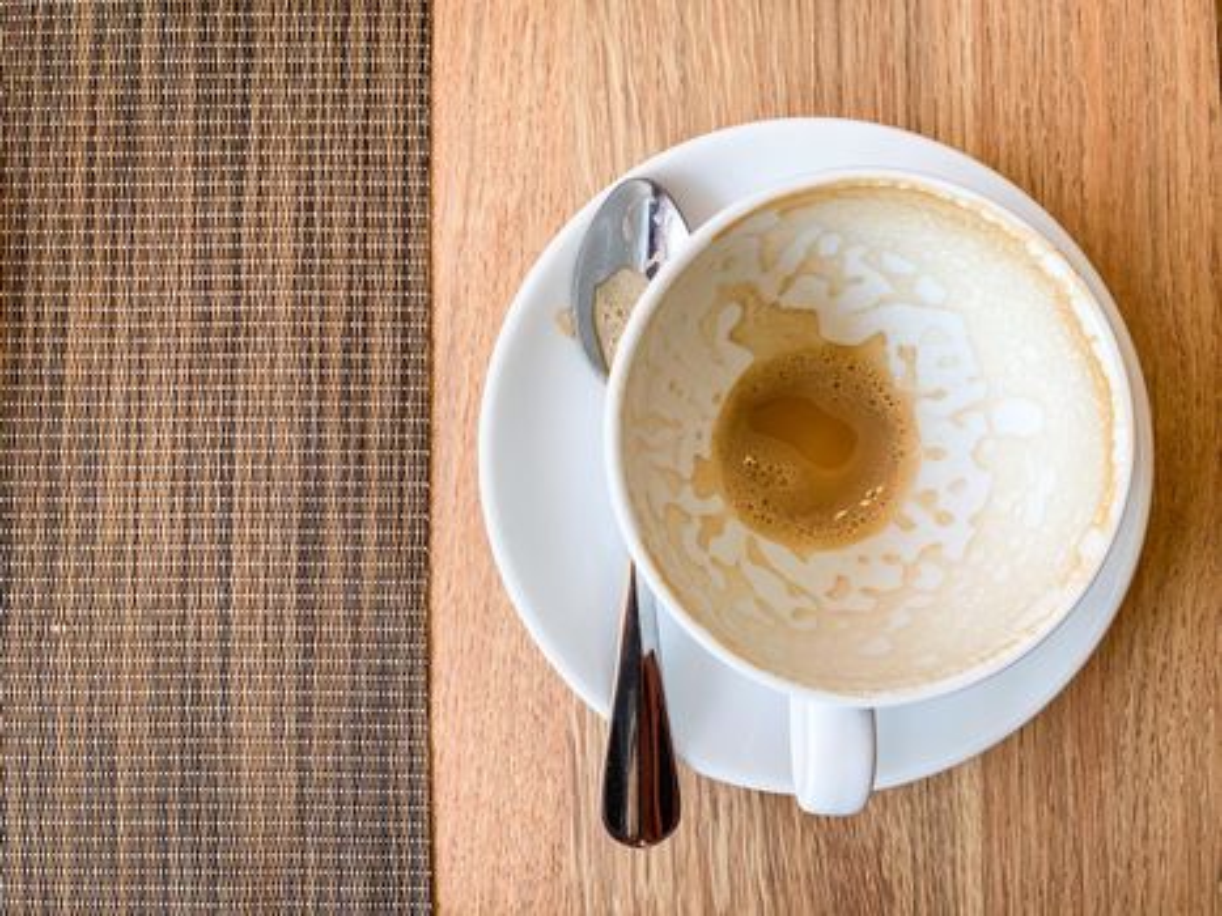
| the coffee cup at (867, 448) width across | 11.1 cm. |
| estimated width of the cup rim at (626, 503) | 10.7 cm. |
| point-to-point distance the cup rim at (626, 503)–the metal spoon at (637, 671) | 4.7 cm. |
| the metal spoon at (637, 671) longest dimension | 14.4 cm. |
